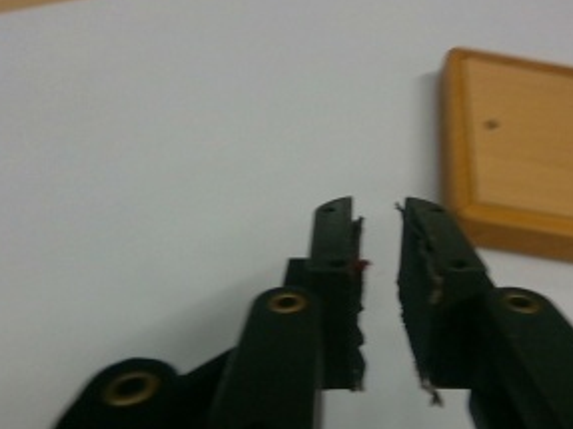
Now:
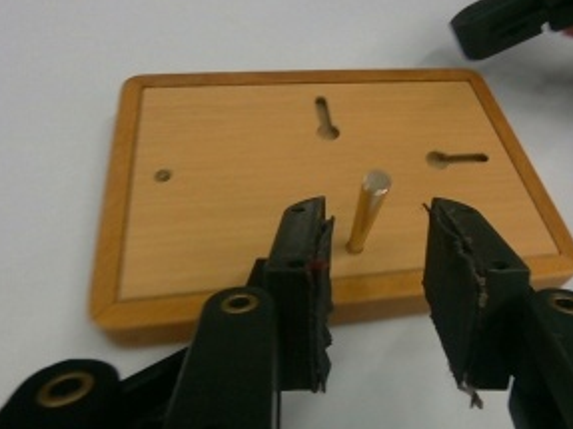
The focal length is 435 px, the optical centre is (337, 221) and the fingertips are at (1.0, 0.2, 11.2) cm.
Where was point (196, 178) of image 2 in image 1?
[517, 132]
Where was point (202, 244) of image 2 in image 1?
[530, 179]
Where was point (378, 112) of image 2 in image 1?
out of view
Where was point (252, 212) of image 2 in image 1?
[563, 166]
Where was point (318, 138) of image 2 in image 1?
out of view
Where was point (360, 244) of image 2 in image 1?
out of view
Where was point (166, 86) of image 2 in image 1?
[482, 60]
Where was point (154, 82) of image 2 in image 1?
[473, 55]
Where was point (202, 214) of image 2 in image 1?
[526, 158]
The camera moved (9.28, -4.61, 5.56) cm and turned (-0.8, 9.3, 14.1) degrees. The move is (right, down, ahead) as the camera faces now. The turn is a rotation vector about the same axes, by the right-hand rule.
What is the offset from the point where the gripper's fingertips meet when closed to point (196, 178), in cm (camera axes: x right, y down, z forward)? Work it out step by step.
Match in image 1: (517, 132)
Lens distortion: small
Corrected for the turn = (517, 132) rotated by (0.8, -9.3, -14.1) degrees = (414, 99)
Parallax in x = 414 - 196 = 218 px
Pixels from centre = 414 - 337 = 77 px
Depth = (focal length * move right - pixels from centre * move ahead) / parallax = (435 * 9.28 - 77 * 5.56) / 218 = (4036.8 - 428.12) / 218 = 3608.68 / 218 = 16.6 cm
Right of the camera = (x - centre x) * depth / focal length = (196 - 337) * 16.6 / 435 = -5.4 cm
Down from the camera = (y - centre y) * depth / focal length = (178 - 221) * 16.6 / 435 = -1.6 cm
Offset = (right, down, depth) - fingertips = (-5.4, -1.6, 16.6) - (1.0, 0.2, 11.2) = (-6.4, -1.8, 5.4) cm
If I closed now, would that point be between the fingertips? no
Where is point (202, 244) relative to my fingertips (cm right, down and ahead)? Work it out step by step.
Match in image 1: (530, 179)
Lens distortion: small
Corrected for the turn = (530, 179) rotated by (0.8, -9.3, -14.1) degrees = (436, 140)
Parallax in x = 436 - 202 = 234 px
Pixels from centre = 436 - 337 = 99 px
Depth = (focal length * move right - pixels from centre * move ahead) / parallax = (435 * 9.28 - 99 * 5.56) / 234 = (4036.8 - 550.44) / 234 = 3486.36 / 234 = 14.9 cm
Right of the camera = (x - centre x) * depth / focal length = (202 - 337) * 14.9 / 435 = -4.6 cm
Down from the camera = (y - centre y) * depth / focal length = (244 - 221) * 14.9 / 435 = 0.8 cm
Offset = (right, down, depth) - fingertips = (-4.6, 0.8, 14.9) - (1.0, 0.2, 11.2) = (-5.6, 0.6, 3.7) cm
If I closed now, would that point be between the fingertips? no
